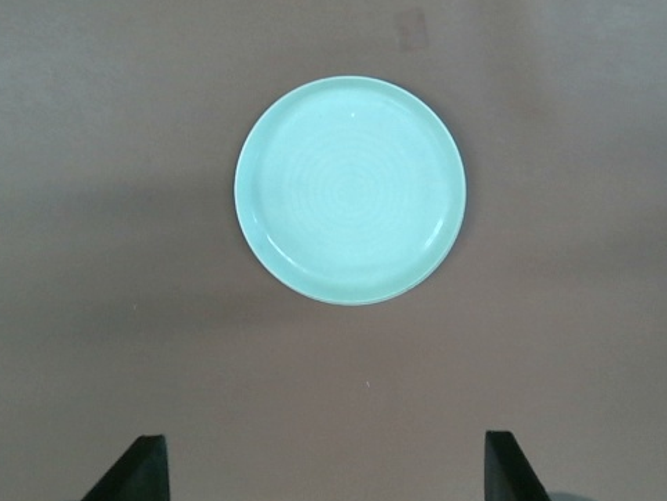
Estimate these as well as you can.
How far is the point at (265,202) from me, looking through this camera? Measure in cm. 44.9
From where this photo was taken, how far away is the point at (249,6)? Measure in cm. 40.9
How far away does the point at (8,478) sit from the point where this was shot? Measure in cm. 54.0
